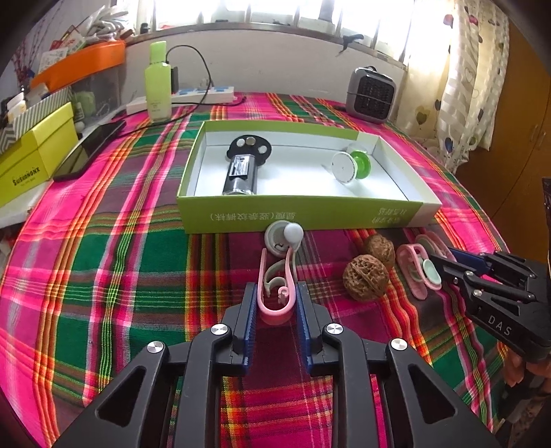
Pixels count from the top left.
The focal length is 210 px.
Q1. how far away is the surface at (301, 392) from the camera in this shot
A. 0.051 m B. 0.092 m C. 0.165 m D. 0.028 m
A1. B. 0.092 m

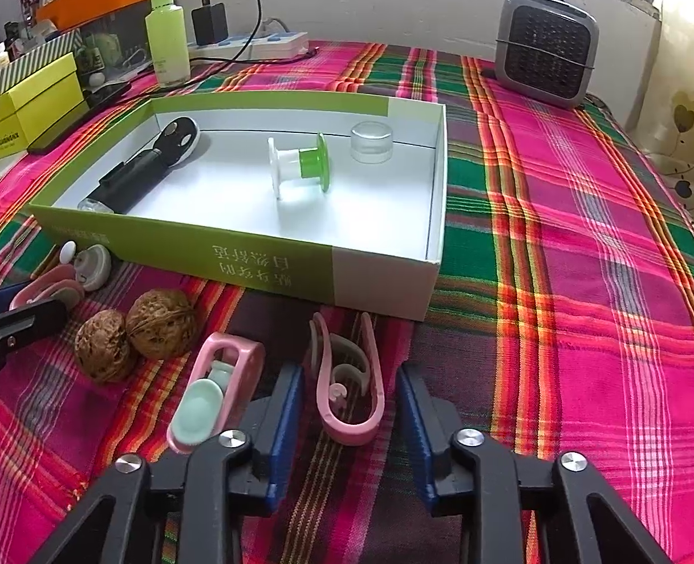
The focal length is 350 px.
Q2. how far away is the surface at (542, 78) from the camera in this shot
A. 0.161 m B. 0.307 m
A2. B. 0.307 m

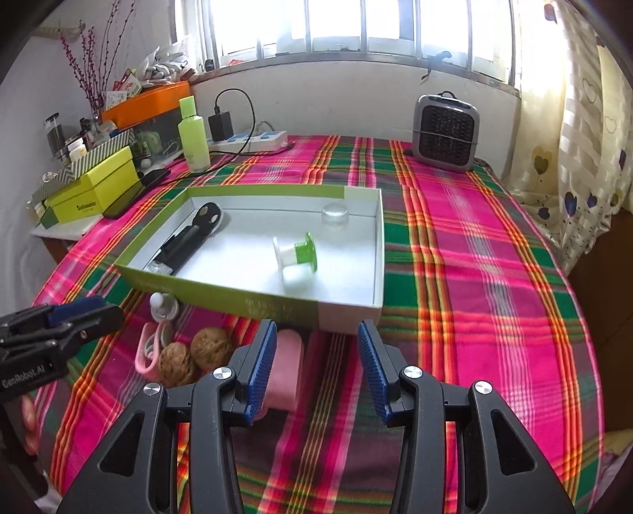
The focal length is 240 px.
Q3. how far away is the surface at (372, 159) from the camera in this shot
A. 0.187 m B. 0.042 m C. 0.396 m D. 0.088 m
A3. C. 0.396 m

